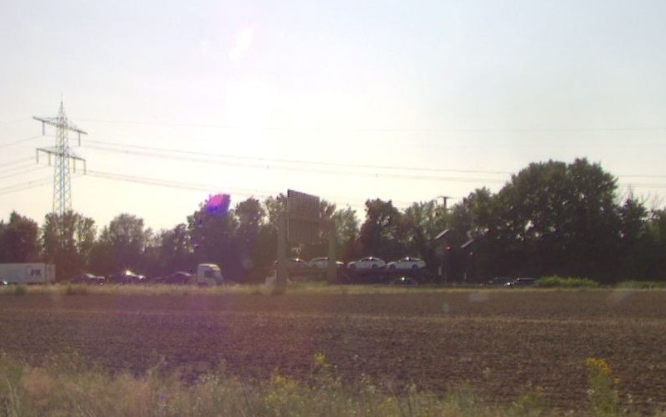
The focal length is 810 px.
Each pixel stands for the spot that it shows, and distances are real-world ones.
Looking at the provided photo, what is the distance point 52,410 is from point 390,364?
617 centimetres

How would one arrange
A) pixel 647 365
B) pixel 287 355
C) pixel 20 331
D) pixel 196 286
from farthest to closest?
pixel 196 286 > pixel 20 331 > pixel 287 355 > pixel 647 365

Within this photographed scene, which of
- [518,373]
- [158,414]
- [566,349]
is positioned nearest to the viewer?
[158,414]

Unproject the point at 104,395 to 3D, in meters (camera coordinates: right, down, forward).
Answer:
(-2.15, 1.69, 7.36)

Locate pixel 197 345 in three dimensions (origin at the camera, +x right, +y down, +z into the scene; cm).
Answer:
(-241, 234, 1431)

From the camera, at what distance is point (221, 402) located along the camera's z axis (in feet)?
19.7

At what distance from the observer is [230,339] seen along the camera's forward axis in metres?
16.1

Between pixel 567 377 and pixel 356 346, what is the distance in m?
4.48

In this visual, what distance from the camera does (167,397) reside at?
23.7ft

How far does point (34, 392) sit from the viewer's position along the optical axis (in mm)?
7474

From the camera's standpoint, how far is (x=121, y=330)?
1825 cm

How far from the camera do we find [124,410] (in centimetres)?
664

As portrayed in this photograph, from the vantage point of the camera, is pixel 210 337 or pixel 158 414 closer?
pixel 158 414

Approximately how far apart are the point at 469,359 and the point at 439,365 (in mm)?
1059

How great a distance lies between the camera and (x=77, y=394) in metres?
7.13

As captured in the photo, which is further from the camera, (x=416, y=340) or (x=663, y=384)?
(x=416, y=340)

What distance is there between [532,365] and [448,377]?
1768 mm

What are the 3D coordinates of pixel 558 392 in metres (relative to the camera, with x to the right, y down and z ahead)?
(2.53, 2.05, 9.87)

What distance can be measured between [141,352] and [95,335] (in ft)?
13.8

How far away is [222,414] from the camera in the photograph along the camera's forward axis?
6225 mm

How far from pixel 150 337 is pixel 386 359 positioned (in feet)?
19.6

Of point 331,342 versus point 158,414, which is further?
point 331,342

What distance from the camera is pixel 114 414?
6.40 metres
